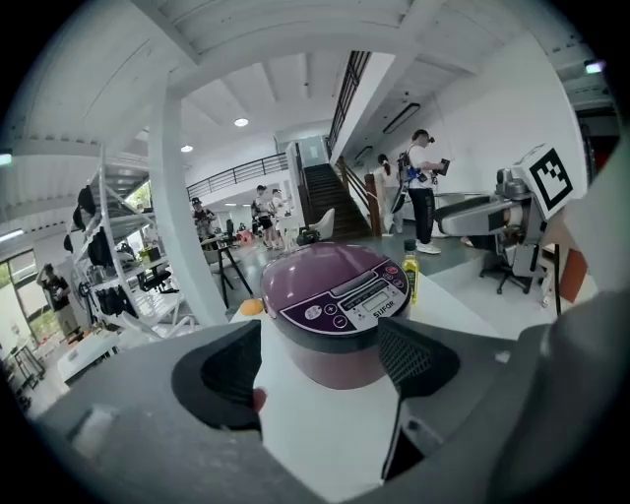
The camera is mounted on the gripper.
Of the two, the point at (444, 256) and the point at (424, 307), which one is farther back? the point at (444, 256)
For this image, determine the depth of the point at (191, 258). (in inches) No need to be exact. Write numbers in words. forty-one inches
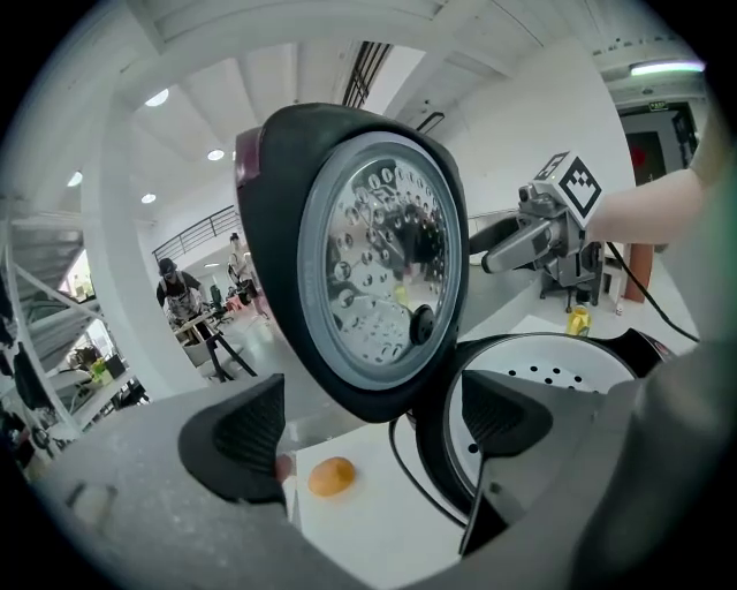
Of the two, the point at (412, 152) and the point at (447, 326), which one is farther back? the point at (447, 326)
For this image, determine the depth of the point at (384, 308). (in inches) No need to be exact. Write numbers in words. five inches
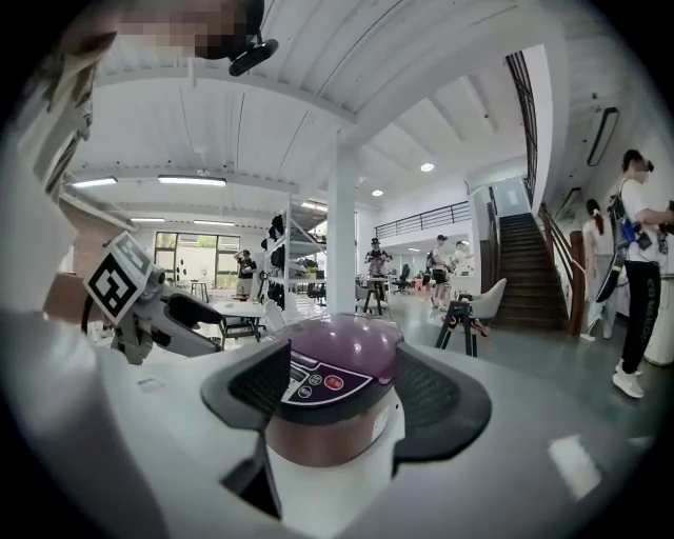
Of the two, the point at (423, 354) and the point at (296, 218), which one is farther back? the point at (296, 218)
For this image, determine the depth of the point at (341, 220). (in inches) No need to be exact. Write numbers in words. sixty-four inches
